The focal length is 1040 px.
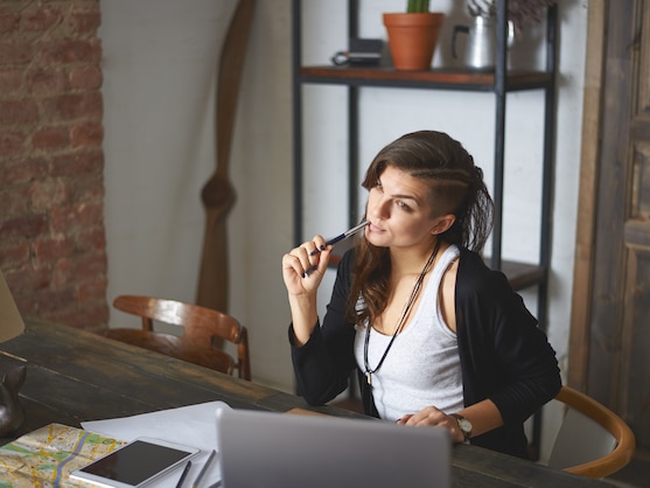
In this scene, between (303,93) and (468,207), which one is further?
(303,93)

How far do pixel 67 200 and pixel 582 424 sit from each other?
6.40 feet

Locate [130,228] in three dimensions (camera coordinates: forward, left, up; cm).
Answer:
(373, 70, 6)

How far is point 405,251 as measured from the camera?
211 cm

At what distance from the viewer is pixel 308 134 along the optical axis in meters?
3.94

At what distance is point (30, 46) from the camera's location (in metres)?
3.23

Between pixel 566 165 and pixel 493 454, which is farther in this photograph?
pixel 566 165

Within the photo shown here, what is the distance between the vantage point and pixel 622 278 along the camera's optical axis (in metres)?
3.21

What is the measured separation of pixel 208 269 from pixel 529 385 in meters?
2.17

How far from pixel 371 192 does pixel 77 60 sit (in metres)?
1.68

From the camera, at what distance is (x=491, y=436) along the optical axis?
2068 mm

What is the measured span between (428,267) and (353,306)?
181 mm

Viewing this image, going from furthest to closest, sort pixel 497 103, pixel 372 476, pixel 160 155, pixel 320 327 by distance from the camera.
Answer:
pixel 160 155 > pixel 497 103 > pixel 320 327 > pixel 372 476

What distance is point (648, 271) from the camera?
3.15 m

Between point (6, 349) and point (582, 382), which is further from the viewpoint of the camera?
point (582, 382)

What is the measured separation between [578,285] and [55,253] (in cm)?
171

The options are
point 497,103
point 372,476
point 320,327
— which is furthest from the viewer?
point 497,103

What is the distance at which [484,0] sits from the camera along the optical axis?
10.5 feet

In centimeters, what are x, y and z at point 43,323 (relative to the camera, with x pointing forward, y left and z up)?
(267, 73, -21)

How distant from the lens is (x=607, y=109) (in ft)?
10.3

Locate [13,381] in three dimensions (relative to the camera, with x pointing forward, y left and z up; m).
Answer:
(1.99, 0.60, -0.27)

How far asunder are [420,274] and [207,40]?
81.1 inches

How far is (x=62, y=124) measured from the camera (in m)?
3.37
